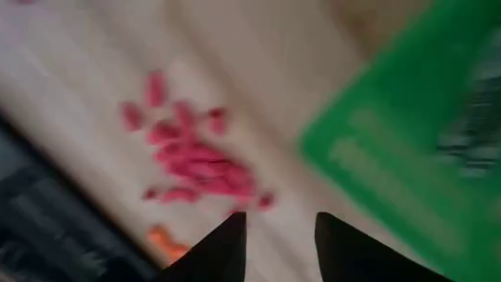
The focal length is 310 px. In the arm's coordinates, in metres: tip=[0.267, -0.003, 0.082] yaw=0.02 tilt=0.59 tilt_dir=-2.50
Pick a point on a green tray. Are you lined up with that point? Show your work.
Green tray: pixel (476, 223)
Spot straight below the gripper: (316, 176)
Gap right in the picture: about 0.073 m
Gap up in the picture: about -0.031 m
Picture right, in the arm's axes = (cos(yaw), sin(yaw)) = (cos(0.02), sin(0.02)) = (1.000, 0.020)
Picture up, in the arm's axes = (-sin(yaw), cos(yaw)) = (-0.020, 1.000)
Move = gap right * picture right + gap up * picture up = 0.073 * (1.000, 0.020) + (-0.031) * (-0.020, 1.000) = (0.074, -0.030) m
New position = tip + move = (0.267, -0.003) + (0.074, -0.030) = (0.341, -0.033) m
Length of the move = sqrt(0.074^2 + (-0.030)^2) = 0.080 m
Lined up (within 0.02 m)? 0.080 >= 0.02, so no
